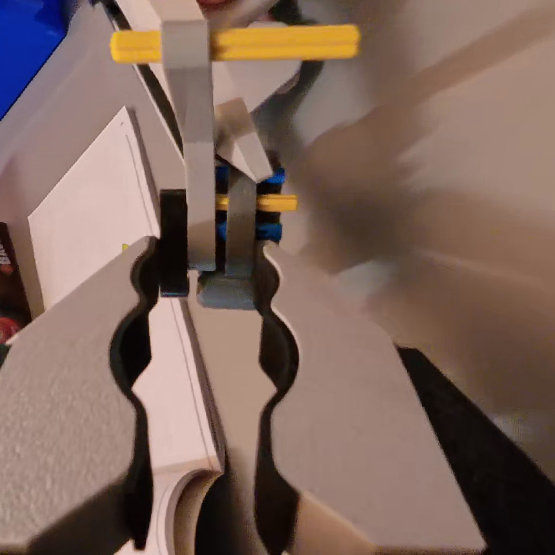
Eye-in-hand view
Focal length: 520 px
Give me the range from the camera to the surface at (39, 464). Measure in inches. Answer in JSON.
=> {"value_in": 2.7}
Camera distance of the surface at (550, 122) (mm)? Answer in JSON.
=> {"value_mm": 165}
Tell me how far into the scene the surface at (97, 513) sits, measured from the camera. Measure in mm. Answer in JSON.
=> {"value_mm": 64}
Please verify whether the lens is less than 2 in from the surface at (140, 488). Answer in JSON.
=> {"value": false}
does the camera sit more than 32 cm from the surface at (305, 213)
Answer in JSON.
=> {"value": false}
